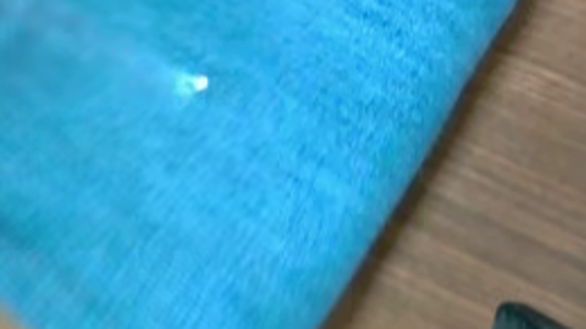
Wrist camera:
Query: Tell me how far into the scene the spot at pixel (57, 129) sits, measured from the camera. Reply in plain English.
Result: The spot at pixel (57, 129) sits 25.5 centimeters from the camera.
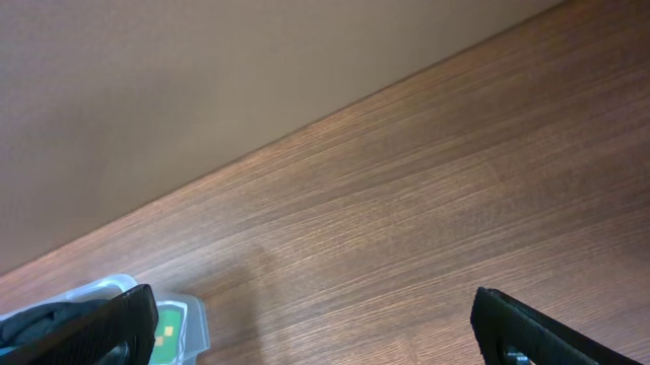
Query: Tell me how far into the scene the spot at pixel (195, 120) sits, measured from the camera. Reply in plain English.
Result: The spot at pixel (195, 120) sits 36.8 centimeters from the camera.
